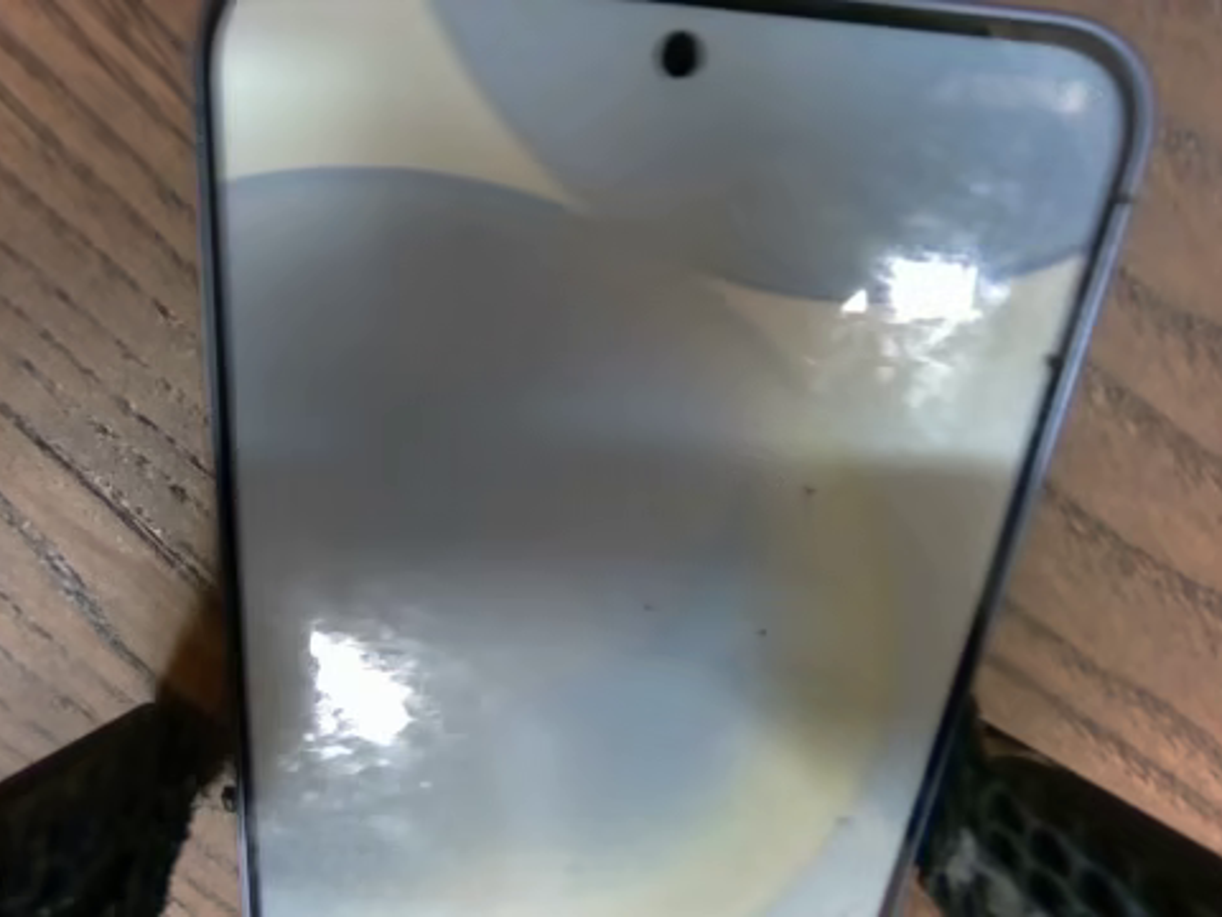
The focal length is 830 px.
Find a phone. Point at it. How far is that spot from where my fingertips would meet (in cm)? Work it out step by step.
Where the fingertips would meet: at (556, 752), depth ≈ 9.5 cm
Phone: at (637, 436), depth ≈ 8.4 cm
Forward = object depth - fingertip depth = 8.4 - 9.5 = -1.1 cm
Right of the fingertips ≈ 0.8 cm
Down from the fingertips ≈ -3.6 cm
Distance = √(forward² + right² + down²) = √((-1.1)² + 0.8² + (-3.6)²) = 3.8 cm
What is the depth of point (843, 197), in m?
0.076
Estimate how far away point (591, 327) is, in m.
0.080
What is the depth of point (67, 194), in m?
0.077
